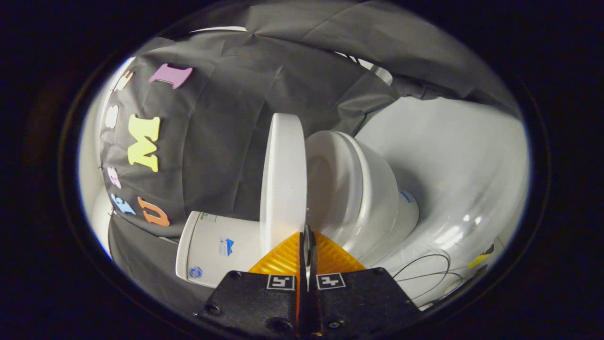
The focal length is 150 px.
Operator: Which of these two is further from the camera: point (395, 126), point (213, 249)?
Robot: point (395, 126)
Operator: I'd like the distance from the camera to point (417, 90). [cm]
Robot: 41.2
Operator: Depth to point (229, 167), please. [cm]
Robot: 89.8
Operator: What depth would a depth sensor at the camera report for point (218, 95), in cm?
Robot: 64.5
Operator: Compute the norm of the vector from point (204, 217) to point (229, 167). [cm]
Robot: 48.3
